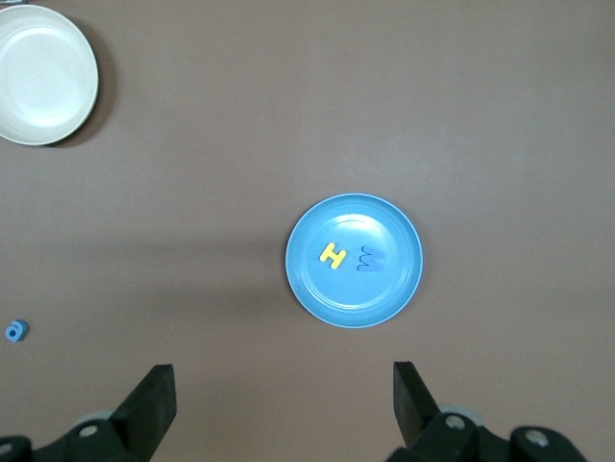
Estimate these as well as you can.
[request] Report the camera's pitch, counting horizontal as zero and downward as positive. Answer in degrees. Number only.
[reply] 85
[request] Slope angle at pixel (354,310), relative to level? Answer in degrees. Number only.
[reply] 20
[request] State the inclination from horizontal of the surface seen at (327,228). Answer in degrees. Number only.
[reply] 4
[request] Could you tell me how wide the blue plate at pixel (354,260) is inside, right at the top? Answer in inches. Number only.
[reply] 7.3
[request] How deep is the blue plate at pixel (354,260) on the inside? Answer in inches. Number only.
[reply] 0.6
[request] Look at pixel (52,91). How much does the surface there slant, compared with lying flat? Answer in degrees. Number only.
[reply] 1
